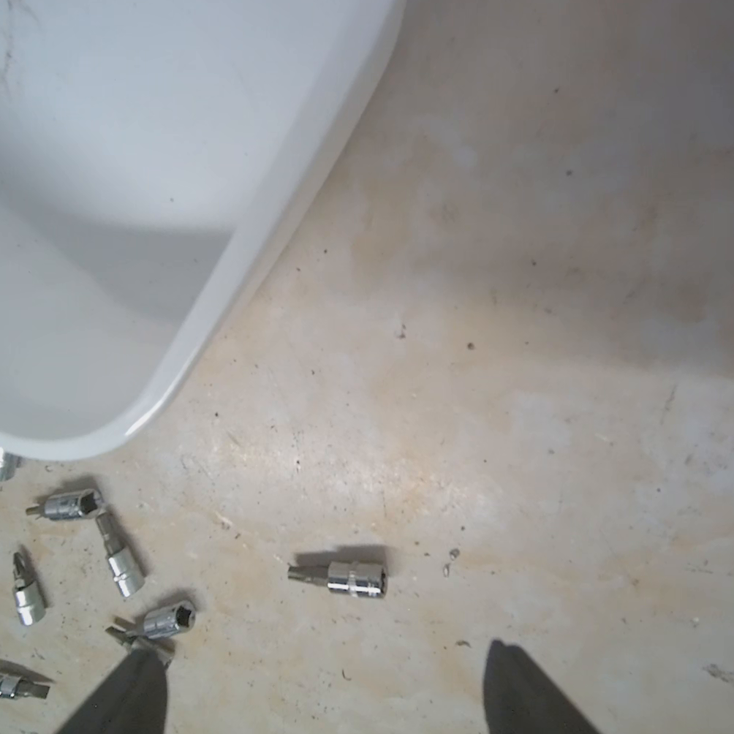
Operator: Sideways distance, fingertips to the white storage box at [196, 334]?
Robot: left 2.6 cm
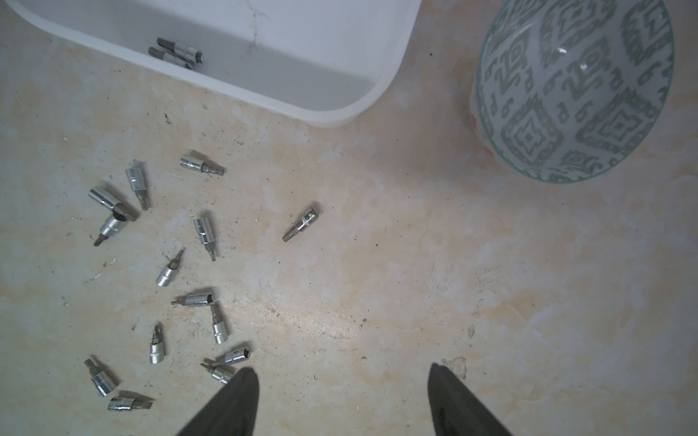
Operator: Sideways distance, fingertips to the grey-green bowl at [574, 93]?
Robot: right 17.3 cm
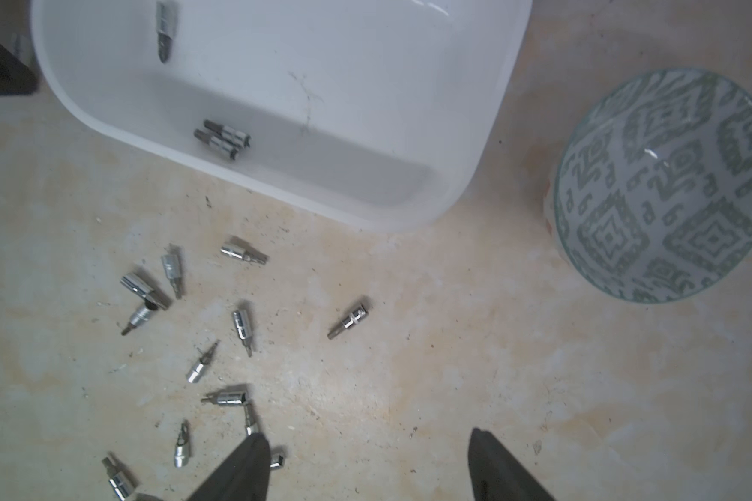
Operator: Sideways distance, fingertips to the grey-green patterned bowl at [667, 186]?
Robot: right 19.8 cm
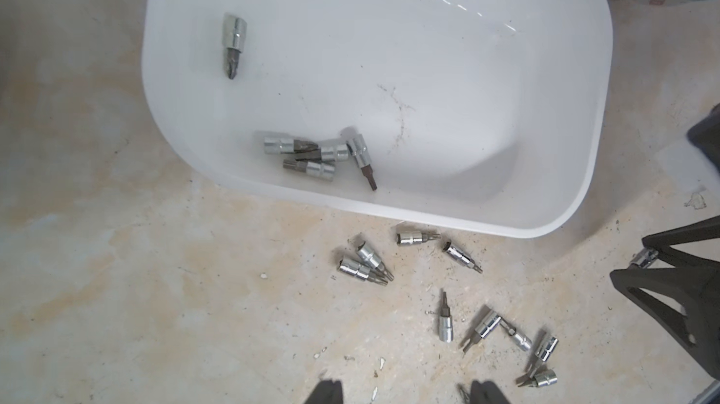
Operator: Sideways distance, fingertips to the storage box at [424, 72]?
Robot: right 2.3 cm
